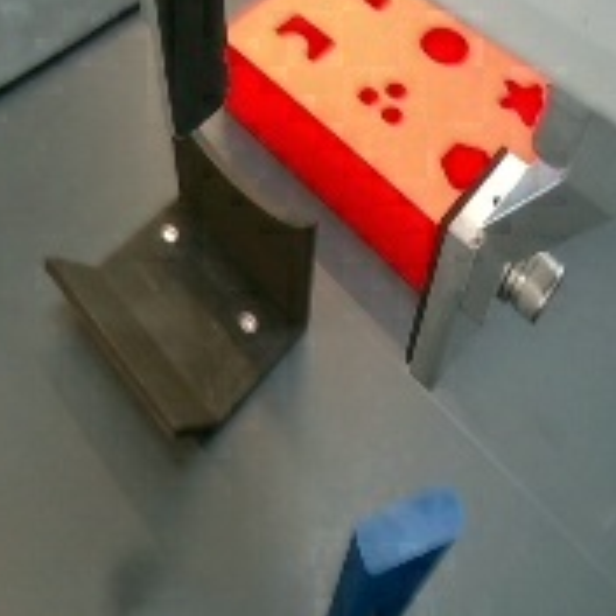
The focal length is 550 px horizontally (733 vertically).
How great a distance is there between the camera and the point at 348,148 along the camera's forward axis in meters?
0.35

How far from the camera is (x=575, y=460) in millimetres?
319

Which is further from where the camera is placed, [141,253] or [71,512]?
[141,253]

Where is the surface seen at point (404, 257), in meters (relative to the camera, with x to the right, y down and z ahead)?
(0.062, -0.025, 0.361)

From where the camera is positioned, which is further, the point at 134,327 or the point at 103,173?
the point at 103,173

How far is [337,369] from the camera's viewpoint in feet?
1.10

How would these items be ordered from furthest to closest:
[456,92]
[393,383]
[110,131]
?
[110,131], [456,92], [393,383]

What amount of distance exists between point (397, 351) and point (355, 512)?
0.08 meters

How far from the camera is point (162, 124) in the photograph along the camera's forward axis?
423mm

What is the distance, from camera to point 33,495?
0.942ft

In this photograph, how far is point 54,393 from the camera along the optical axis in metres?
0.32

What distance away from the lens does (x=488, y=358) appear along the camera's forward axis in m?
0.35

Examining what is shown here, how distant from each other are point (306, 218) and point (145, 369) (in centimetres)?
14.8

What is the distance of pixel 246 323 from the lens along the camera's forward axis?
333mm

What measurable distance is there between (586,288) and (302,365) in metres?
0.20

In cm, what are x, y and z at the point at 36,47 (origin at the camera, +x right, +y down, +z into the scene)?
(-22.4, -16.2, 43.9)

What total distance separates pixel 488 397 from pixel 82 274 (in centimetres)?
25.1

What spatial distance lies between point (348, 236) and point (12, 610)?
0.26 m

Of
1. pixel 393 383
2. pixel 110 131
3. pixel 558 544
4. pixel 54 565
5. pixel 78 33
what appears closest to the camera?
pixel 54 565

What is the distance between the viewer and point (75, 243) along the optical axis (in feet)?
1.20

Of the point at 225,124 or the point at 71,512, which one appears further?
the point at 225,124

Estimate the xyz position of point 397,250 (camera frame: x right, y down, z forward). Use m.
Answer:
(0.058, -0.028, 0.362)

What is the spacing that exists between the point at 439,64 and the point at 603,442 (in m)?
0.21
